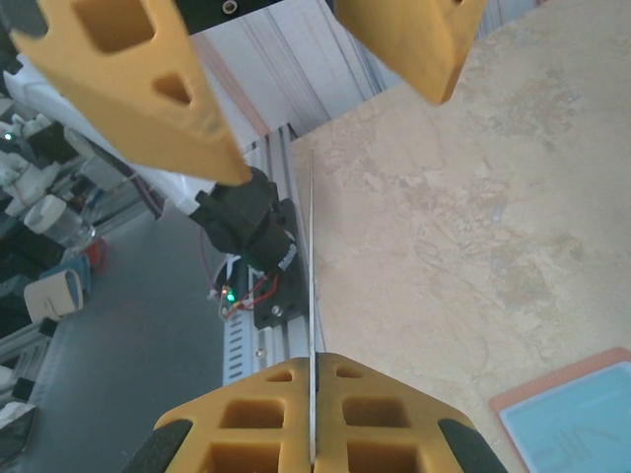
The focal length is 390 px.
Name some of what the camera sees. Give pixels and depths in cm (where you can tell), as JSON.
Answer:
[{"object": "card holder", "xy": [577, 414], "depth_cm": 26.4}, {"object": "credit card", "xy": [311, 247]}]

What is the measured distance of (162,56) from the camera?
64 mm

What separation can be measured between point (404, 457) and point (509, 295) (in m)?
0.33

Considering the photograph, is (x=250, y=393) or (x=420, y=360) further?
(x=420, y=360)

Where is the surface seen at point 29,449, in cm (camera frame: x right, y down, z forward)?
(-39.0, 29.7, 53.1)

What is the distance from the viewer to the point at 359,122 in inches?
24.43

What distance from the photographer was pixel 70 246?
0.84m

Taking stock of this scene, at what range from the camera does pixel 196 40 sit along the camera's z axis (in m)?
0.61

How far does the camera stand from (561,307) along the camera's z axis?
0.32 m

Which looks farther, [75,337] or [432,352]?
[75,337]

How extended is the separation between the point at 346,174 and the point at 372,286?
0.20 metres

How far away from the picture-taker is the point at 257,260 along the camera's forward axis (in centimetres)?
47.3

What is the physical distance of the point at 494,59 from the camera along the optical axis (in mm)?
553

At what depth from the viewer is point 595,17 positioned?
0.51 metres

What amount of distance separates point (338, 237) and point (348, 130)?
0.716ft

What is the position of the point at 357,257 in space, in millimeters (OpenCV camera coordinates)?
(52, 28, 456)

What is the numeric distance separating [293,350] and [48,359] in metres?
0.49

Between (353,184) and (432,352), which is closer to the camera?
(432,352)
